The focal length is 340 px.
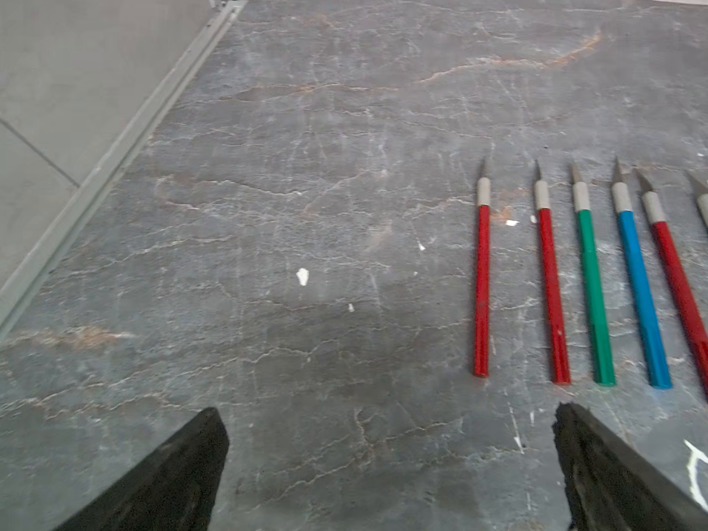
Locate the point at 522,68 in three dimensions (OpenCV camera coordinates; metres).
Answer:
(0.139, -0.153, 0.256)

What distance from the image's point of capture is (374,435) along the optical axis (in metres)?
0.159

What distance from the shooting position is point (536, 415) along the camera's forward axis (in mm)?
153

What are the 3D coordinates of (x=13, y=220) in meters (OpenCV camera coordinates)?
(-0.244, -0.032, 0.273)

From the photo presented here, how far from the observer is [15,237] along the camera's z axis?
0.275 m

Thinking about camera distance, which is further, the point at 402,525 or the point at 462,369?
the point at 462,369

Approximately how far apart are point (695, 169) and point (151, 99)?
0.463 m

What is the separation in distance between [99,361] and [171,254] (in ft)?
0.200

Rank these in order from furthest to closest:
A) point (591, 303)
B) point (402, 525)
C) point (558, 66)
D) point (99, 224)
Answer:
point (558, 66) → point (99, 224) → point (591, 303) → point (402, 525)

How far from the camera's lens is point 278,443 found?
16.4 cm

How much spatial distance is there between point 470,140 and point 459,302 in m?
0.116

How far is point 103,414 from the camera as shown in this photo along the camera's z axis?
180mm

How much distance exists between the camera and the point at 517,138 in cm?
22.4

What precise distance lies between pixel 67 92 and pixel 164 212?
0.507 feet

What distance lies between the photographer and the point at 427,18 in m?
0.299

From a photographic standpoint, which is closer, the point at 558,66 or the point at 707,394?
the point at 707,394

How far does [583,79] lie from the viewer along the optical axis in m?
0.243

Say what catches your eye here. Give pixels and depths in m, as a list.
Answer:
- knives [643, 299]: 0.162 m
